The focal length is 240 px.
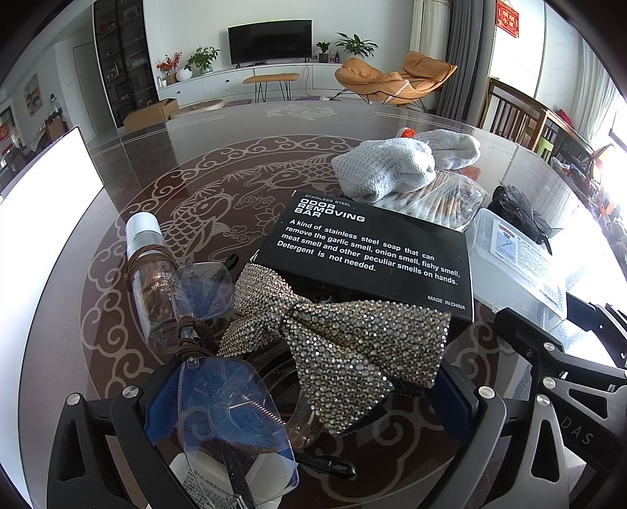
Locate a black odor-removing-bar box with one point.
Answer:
(372, 250)

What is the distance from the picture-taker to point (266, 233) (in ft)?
0.574

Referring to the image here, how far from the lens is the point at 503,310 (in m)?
0.097

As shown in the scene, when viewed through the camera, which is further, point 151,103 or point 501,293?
point 151,103

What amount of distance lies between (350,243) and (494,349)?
12.2cm

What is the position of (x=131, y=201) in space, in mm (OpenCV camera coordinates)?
(-200, -79, 214)

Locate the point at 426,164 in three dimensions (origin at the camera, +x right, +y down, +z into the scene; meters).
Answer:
(0.087, -0.077, 0.147)

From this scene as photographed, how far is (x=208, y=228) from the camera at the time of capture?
0.591 ft

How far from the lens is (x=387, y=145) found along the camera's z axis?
0.146 m

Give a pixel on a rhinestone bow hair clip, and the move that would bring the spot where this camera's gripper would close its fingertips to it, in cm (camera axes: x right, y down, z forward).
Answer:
(345, 345), offset (1.2, -1.3, -6.2)

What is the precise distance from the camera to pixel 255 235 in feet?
0.572

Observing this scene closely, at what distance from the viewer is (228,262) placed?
0.148m

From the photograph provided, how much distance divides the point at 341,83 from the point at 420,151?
5.512 feet

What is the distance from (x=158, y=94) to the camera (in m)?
1.861

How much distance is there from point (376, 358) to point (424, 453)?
0.274 ft

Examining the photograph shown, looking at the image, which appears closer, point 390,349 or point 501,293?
point 390,349

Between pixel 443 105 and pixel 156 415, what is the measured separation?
2.614m

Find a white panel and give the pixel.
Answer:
[39, 234]

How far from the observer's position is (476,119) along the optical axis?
1.333 metres

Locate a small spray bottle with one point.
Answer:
(156, 282)

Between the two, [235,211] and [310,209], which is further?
[235,211]
